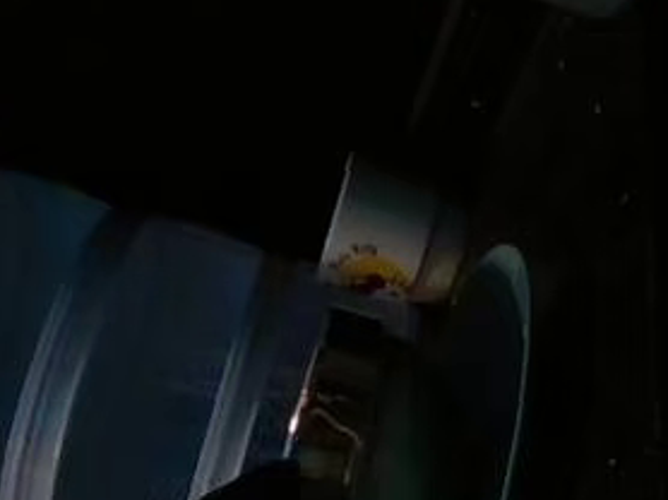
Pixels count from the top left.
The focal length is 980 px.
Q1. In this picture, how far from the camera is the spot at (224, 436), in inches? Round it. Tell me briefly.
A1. The distance from the camera to the spot at (224, 436) is 22 in.

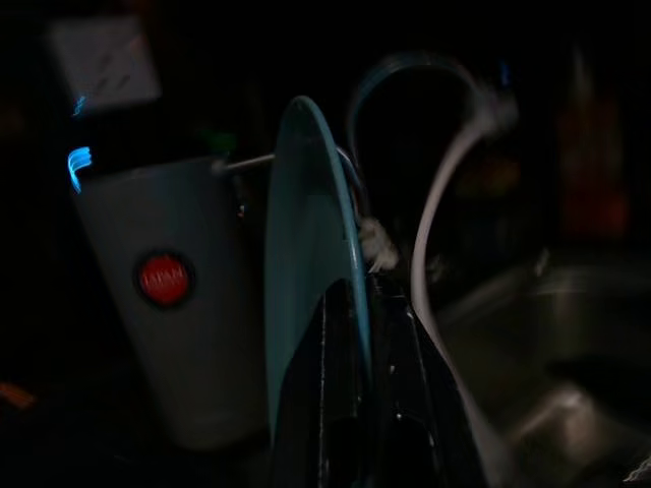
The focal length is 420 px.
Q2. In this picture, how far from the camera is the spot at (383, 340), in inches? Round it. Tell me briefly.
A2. The distance from the camera to the spot at (383, 340) is 3 in.

